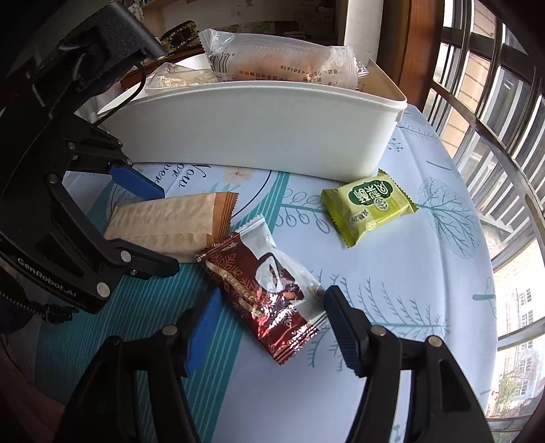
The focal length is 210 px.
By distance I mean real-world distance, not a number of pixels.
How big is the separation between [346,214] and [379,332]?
0.09 m

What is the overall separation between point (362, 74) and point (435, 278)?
0.646 feet

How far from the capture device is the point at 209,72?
0.555ft

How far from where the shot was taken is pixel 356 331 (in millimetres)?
74

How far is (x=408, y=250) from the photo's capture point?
13.5 centimetres

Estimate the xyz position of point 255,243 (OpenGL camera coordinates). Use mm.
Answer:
(-10, -5, -124)

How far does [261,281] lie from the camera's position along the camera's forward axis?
11.2 centimetres

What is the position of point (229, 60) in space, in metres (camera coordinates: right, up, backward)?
(-0.030, 0.119, -0.103)

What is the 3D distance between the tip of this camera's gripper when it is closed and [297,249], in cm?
3.3

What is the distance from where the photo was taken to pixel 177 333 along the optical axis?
2.83 inches

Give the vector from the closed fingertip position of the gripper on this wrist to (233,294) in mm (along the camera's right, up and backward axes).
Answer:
(-23, 4, 19)

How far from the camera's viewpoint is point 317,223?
0.15 m

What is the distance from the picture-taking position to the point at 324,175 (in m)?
0.17

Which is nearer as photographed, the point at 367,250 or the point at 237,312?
the point at 237,312

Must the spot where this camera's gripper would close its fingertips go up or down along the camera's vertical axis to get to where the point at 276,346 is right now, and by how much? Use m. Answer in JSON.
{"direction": "down", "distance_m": 0.023}

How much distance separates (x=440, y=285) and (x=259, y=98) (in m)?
0.19

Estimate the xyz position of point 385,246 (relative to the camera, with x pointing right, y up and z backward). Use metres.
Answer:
(0.083, -0.009, -0.139)

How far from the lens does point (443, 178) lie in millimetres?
178

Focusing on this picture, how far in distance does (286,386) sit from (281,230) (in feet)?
0.34

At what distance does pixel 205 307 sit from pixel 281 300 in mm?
41

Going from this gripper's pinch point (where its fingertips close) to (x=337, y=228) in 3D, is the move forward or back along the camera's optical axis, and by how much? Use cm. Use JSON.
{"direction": "forward", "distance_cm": 2.0}

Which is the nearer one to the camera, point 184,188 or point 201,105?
point 201,105

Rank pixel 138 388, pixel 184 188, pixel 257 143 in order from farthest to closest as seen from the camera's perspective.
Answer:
pixel 184 188 → pixel 257 143 → pixel 138 388

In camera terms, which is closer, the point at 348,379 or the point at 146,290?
the point at 348,379

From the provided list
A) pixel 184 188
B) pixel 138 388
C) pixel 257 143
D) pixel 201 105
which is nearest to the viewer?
pixel 138 388

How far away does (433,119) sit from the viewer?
0.41m
